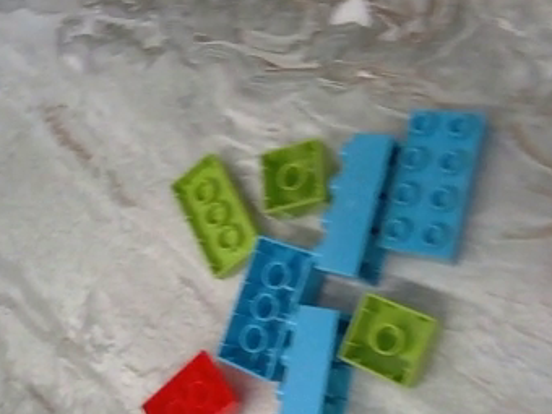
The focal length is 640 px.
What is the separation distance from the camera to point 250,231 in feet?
1.069

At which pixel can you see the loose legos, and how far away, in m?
(309, 367), 0.271 m

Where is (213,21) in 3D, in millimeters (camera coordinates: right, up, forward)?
(-38, 109, 388)

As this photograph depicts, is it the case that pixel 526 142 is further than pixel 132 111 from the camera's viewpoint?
No

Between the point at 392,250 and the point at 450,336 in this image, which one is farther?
the point at 392,250

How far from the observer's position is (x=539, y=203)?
0.279 metres

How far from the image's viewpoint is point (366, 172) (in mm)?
284

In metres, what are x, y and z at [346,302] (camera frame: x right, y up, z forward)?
(0.033, -0.046, 0.305)

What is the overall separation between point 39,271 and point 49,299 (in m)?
0.022

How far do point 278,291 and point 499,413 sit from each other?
4.28 inches

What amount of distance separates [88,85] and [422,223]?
255 millimetres

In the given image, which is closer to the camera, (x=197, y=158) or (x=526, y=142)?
(x=526, y=142)

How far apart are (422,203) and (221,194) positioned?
0.112 metres

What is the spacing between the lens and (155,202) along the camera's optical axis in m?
0.375

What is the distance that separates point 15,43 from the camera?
476 millimetres

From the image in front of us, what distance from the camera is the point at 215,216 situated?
0.344 m

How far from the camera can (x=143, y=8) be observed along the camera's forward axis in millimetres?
420

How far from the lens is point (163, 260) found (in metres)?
0.361
